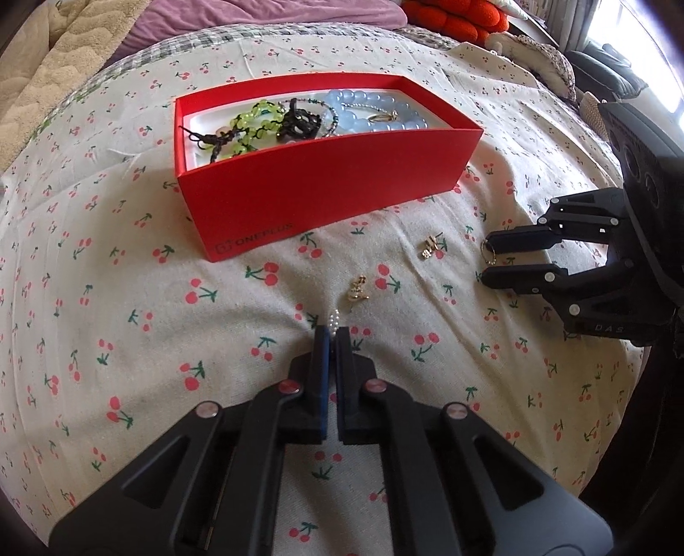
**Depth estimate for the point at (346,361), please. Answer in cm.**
From where the picture was taken, the point at (346,361) is about 9.1 cm away.

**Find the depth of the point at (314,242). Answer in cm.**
The point at (314,242) has a depth from the camera of 13.8 cm.

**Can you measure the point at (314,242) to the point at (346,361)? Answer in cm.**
Measured point to point, the point at (314,242) and the point at (346,361) are 6.8 cm apart.

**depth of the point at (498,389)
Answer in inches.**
Seen from the camera, the point at (498,389) lies at a depth of 4.1 in.

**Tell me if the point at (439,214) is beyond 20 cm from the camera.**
No

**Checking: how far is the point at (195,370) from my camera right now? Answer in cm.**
The point at (195,370) is at a depth of 9.5 cm.

